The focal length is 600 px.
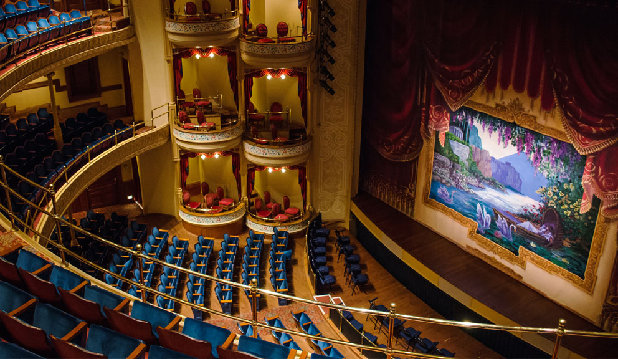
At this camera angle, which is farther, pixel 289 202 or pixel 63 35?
pixel 289 202

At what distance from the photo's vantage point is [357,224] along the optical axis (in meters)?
16.0

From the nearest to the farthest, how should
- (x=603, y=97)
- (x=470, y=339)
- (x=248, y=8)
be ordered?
(x=603, y=97)
(x=470, y=339)
(x=248, y=8)

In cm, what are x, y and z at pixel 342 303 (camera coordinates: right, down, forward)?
(71, 266, 1276)

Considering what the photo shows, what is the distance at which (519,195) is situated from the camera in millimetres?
11656

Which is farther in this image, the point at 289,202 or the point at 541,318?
the point at 289,202

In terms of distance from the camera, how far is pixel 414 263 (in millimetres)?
12938

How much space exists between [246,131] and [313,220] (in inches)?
115

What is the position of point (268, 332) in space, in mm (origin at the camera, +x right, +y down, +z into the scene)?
(-730, 2780, 10820)

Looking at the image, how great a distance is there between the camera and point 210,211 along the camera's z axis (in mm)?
15367

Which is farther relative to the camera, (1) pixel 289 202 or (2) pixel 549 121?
(1) pixel 289 202

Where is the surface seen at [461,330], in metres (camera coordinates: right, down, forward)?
(3.19, 3.15, 12.41)

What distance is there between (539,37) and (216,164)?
9072 millimetres

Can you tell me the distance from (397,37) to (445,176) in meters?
3.41

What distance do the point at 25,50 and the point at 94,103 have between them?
16.6 feet

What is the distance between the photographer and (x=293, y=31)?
1522 centimetres

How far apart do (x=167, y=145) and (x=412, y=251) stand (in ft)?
22.6

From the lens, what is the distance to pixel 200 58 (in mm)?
15859

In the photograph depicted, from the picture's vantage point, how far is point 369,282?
1402cm

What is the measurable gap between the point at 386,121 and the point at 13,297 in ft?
36.5

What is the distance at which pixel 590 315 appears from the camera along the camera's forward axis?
35.8ft

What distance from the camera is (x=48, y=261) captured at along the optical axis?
539 cm

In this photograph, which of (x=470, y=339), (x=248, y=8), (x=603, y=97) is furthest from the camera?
(x=248, y=8)
